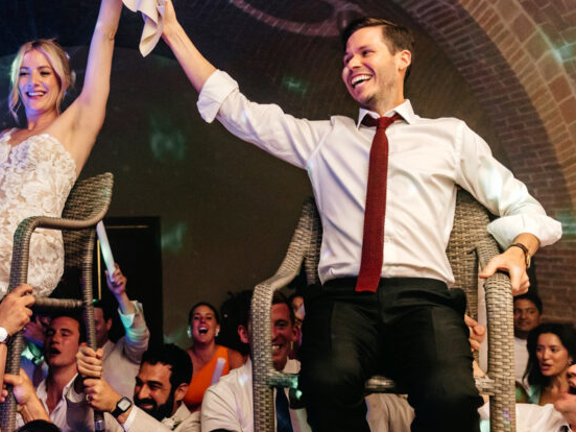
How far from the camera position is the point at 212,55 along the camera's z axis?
8.84m

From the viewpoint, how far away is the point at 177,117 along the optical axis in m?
9.07

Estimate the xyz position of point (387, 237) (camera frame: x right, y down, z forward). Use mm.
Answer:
(314, 70, 2678)

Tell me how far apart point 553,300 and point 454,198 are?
4.36m

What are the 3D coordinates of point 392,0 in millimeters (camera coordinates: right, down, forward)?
(796, -1661, 6588)

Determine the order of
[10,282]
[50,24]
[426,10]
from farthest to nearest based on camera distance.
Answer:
1. [50,24]
2. [426,10]
3. [10,282]

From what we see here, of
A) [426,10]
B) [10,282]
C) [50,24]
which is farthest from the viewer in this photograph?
[50,24]

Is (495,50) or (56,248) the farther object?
(495,50)

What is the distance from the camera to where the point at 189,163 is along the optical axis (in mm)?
9077

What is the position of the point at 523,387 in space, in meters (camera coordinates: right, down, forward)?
(1.20, 0.89, 4.36)

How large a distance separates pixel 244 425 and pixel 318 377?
0.86 meters

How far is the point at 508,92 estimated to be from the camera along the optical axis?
21.6 ft

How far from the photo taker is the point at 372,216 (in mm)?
2624

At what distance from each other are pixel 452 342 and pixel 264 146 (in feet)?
3.05

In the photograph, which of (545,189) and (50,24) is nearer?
(545,189)

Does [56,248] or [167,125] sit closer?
[56,248]

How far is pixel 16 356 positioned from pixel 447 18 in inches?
191

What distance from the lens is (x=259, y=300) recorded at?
2497 mm

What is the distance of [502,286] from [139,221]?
22.3 ft

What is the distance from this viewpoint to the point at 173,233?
8.97 meters

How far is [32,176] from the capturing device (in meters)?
2.78

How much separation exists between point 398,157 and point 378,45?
0.37 m

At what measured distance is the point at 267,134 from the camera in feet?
9.33
